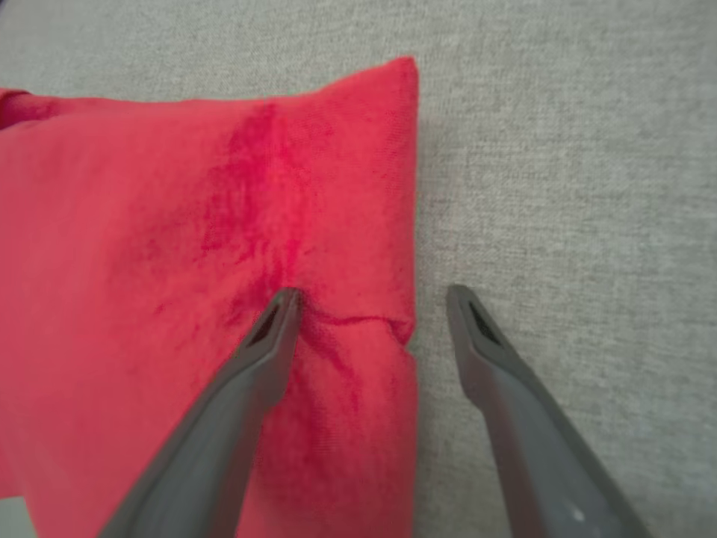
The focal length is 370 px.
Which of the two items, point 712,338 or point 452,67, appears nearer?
point 712,338

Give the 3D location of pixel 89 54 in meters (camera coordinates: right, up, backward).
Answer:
(-0.148, 0.118, -0.196)

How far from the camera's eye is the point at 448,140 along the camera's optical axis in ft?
0.348

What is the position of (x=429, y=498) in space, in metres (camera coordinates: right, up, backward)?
(0.019, -0.061, -0.098)

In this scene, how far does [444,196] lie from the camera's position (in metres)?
0.104

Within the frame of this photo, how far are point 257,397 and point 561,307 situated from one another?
0.243ft

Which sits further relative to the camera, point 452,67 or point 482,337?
point 452,67

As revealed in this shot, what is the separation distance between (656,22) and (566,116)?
0.033m

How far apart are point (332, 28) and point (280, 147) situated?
5.5 centimetres

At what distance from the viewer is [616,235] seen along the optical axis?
0.087 m

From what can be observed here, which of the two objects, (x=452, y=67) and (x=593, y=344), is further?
(x=452, y=67)

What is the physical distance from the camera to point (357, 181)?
0.099 m

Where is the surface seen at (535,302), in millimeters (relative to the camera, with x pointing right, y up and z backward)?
(45, -8, -92)

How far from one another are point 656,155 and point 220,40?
161 mm

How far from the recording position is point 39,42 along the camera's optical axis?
9.01 inches

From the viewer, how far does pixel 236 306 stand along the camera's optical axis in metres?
0.108

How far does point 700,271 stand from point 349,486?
9.7 centimetres

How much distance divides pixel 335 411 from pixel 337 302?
28 millimetres

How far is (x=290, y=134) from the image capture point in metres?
0.108

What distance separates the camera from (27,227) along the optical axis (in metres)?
0.129

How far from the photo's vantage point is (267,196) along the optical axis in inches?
4.41
